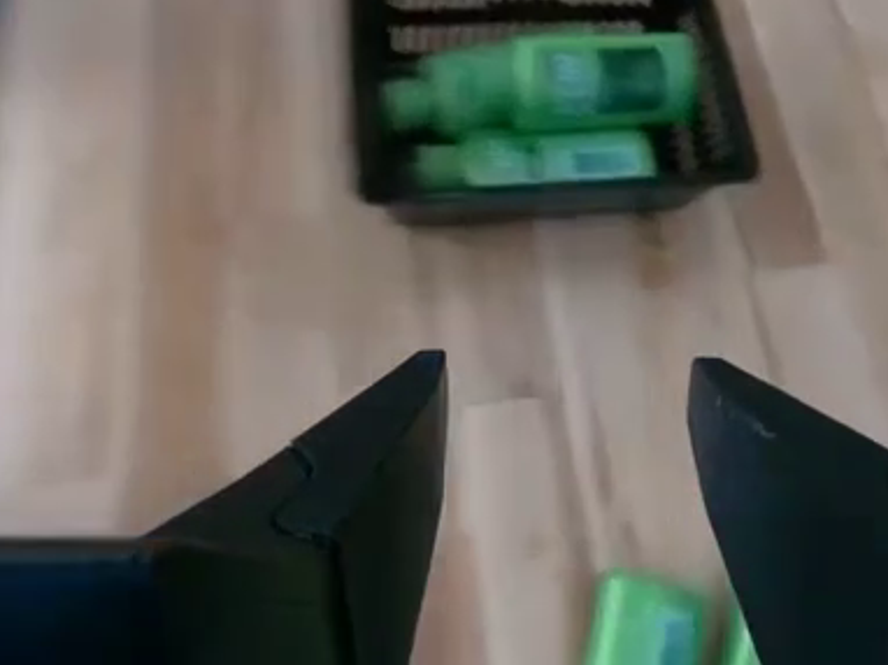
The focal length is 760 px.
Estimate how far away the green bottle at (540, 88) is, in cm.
32.7
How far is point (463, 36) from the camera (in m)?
0.34
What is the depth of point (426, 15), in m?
0.33
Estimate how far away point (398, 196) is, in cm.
28.2
